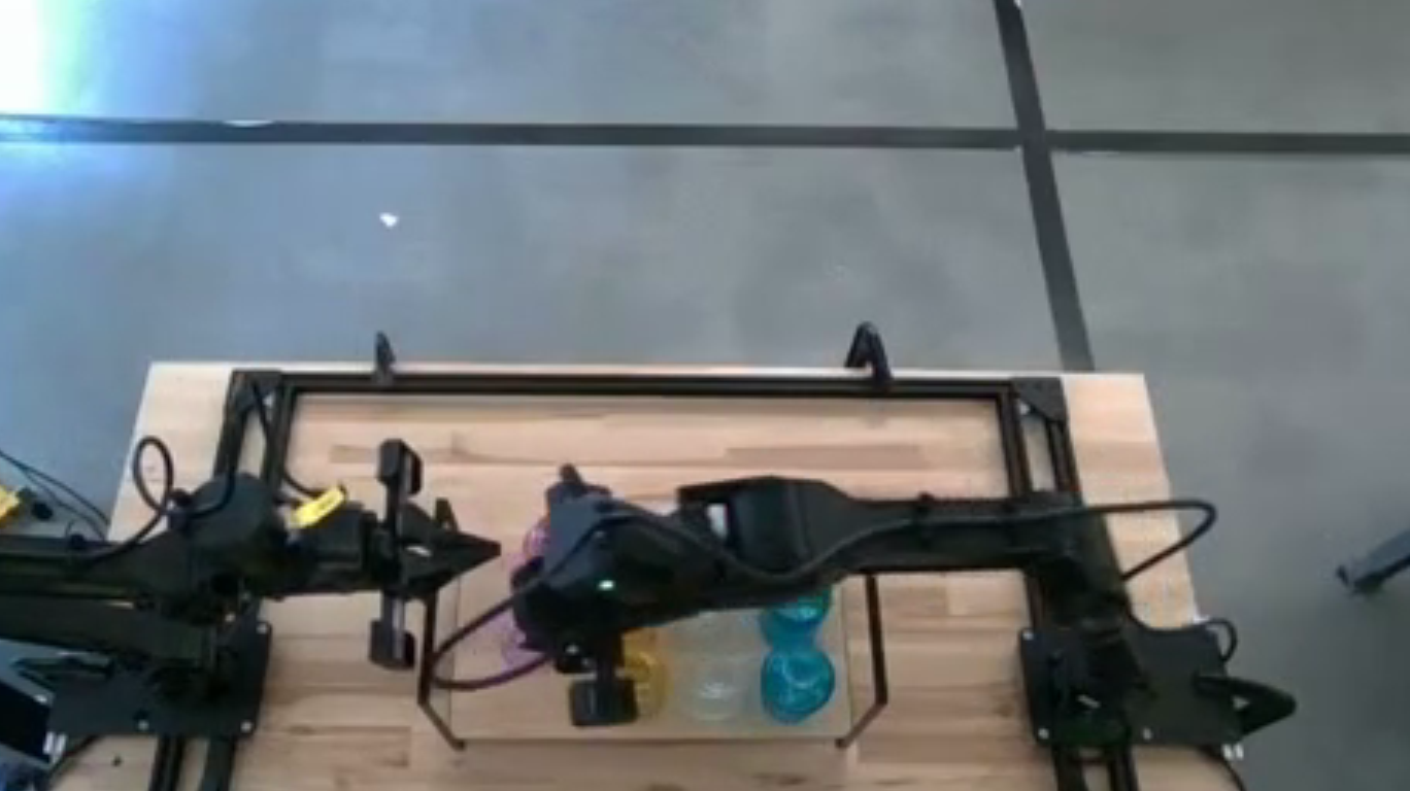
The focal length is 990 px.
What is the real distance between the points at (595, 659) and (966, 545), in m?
0.270
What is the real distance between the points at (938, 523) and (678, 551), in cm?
16.8
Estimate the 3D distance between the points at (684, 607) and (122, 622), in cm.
54.2
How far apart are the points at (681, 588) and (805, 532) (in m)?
0.091
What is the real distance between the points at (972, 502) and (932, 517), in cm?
3.2
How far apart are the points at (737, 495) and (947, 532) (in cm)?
13.6
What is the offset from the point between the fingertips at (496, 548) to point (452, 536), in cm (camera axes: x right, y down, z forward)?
-3.4, -1.0, -0.3
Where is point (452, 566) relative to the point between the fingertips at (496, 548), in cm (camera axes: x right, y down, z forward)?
-3.3, 1.5, -0.8
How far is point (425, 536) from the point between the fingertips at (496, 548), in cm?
5.6
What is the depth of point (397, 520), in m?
0.798
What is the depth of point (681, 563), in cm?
61.4
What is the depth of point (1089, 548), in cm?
69.5
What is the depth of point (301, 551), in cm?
77.9
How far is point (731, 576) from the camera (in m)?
0.647
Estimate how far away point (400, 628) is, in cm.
77.7
